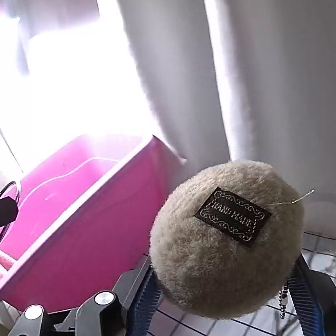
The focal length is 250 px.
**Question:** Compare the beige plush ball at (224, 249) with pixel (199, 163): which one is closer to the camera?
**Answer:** The beige plush ball at (224, 249)

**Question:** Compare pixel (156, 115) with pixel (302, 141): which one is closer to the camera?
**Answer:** Pixel (302, 141)

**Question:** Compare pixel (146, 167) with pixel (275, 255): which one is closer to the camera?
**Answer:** Pixel (275, 255)

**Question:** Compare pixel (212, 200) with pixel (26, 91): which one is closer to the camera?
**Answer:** Pixel (212, 200)

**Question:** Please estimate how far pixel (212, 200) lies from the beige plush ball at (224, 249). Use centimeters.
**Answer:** Roughly 1.9 cm

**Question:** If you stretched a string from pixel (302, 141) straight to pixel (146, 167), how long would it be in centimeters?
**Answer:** Roughly 23.6 cm

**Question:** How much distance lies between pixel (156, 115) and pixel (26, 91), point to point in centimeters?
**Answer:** Roughly 50.1 cm

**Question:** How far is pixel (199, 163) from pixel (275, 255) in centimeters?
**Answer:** Roughly 33.6 cm

